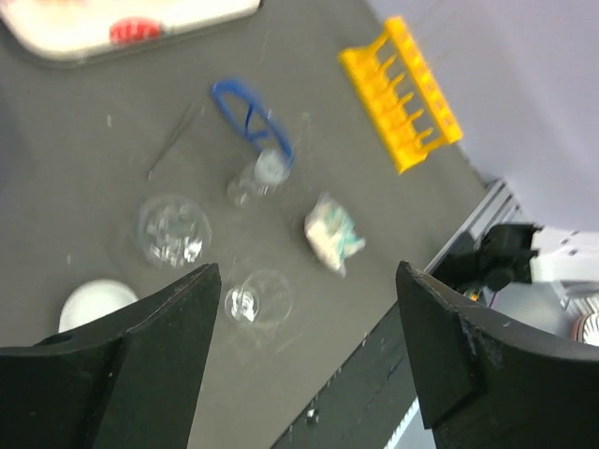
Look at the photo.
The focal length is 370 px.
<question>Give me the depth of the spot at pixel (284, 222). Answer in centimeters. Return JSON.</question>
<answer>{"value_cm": 49.0}</answer>
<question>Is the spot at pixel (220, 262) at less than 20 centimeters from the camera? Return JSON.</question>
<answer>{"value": false}</answer>
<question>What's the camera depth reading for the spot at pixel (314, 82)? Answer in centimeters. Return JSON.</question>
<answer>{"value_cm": 59.3}</answer>
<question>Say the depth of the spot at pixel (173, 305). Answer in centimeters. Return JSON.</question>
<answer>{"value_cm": 10.0}</answer>
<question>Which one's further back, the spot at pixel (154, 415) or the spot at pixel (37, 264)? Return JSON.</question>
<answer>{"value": "spot at pixel (37, 264)"}</answer>
